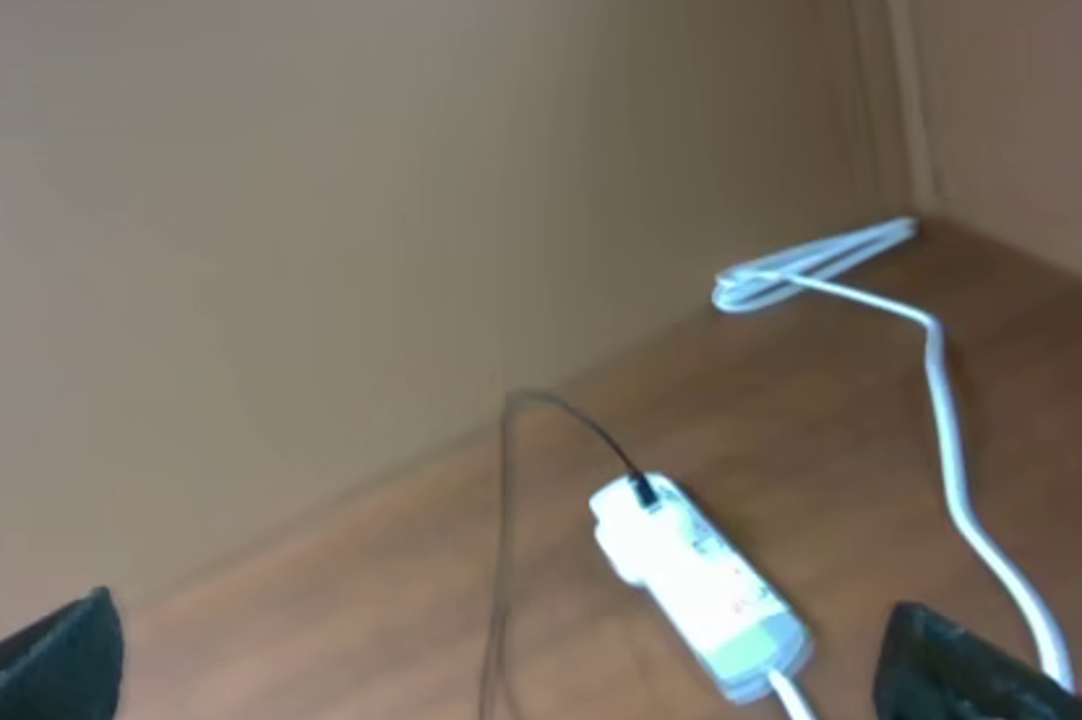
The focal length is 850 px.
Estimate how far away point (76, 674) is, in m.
0.085
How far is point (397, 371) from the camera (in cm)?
82.3
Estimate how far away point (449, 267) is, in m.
0.790
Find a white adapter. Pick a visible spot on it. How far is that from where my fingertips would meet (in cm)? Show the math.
Where the fingertips would meet: pixel (496, 642), depth ≈ 9.5 cm
White adapter: pixel (671, 554), depth ≈ 60.5 cm
Forward = object depth - fingertip depth = 60.5 - 9.5 = 51.0 cm
Right of the fingertips ≈ 12.4 cm
Down from the fingertips ≈ 12.5 cm
Total distance = sqrt(forward^2 + right^2 + down^2) = sqrt(51.0^2 + 12.4^2 + 12.5^2) = 54.0 cm
